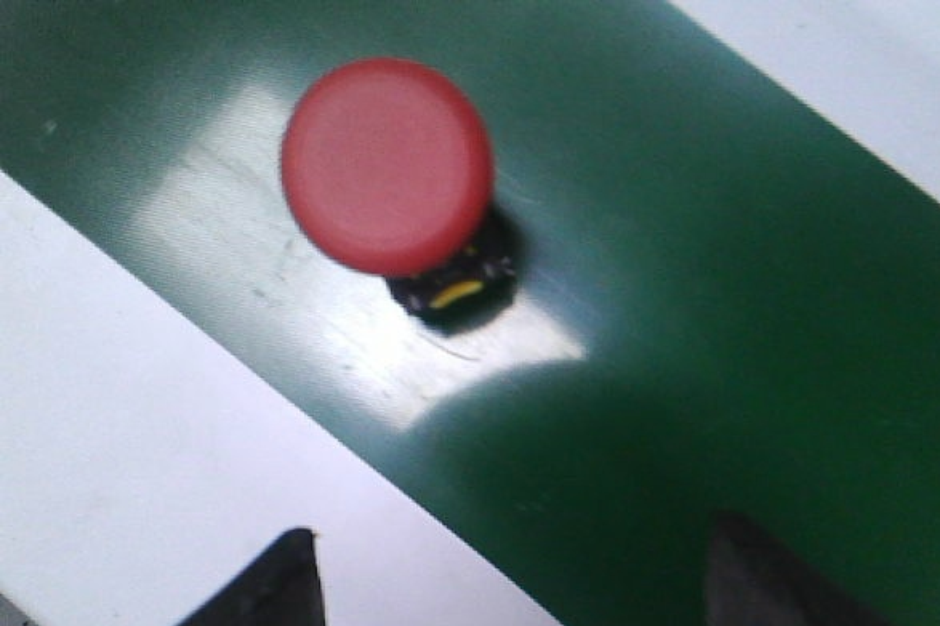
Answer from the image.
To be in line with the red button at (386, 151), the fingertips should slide 2.1 cm to the left.
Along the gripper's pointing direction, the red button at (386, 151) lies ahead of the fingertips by 2.3 cm.
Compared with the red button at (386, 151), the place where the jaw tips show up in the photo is lower.
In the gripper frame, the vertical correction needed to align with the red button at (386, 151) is 5.9 cm up.
